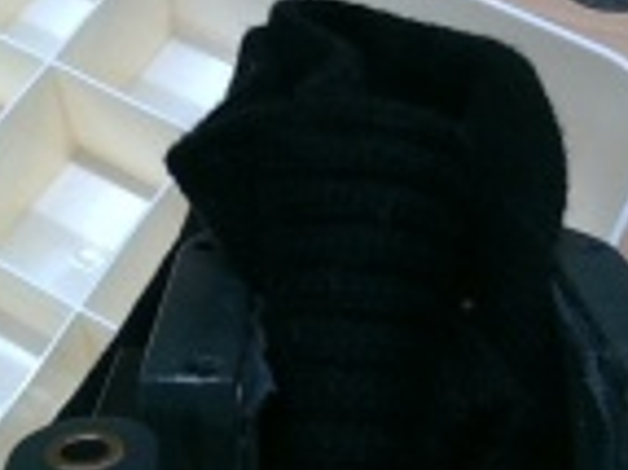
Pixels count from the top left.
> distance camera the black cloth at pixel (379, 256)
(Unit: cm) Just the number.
8.4
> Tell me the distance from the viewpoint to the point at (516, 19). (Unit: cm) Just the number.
27.1
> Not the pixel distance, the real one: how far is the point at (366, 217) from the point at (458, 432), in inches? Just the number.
0.8
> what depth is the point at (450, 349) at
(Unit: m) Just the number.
0.086
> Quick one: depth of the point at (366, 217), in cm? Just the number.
8.5
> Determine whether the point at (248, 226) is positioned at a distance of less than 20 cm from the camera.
yes
